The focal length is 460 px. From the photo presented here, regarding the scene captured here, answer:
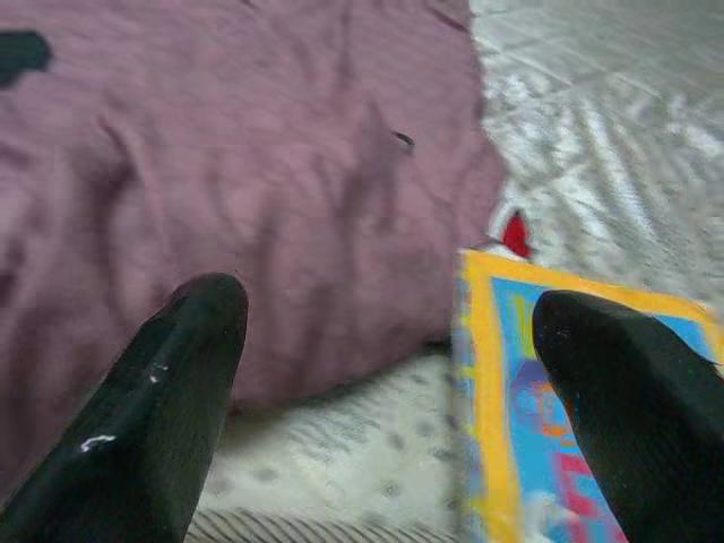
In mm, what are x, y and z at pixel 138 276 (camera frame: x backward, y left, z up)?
(-146, 72, -2)

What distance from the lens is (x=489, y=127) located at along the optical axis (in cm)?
42.6

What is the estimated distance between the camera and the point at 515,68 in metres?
0.530

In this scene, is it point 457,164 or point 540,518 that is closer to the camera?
point 540,518

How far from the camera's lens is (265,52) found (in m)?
0.394

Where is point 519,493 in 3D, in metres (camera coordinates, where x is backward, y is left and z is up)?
(-0.184, -0.062, -0.089)

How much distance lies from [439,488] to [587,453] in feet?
0.426

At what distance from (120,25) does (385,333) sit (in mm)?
370

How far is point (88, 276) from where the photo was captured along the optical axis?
0.135 metres

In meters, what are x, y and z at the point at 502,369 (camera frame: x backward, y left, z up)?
(-0.222, -0.067, -0.047)

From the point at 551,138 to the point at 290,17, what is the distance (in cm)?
28.5

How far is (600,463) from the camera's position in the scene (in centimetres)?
7.8

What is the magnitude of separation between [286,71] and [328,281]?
0.253 metres

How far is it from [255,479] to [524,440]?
116 mm

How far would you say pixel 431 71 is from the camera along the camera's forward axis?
0.407 meters

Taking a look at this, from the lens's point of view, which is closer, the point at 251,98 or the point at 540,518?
the point at 540,518

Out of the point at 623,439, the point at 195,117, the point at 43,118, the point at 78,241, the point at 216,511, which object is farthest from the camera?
the point at 43,118

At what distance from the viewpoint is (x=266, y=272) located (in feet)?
0.559

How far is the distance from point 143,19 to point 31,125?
0.626 feet

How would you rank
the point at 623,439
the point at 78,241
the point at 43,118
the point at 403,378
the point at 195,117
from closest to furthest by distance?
the point at 623,439, the point at 78,241, the point at 195,117, the point at 403,378, the point at 43,118

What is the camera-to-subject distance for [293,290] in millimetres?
176

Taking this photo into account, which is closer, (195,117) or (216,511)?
(216,511)

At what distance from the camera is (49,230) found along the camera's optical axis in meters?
0.131
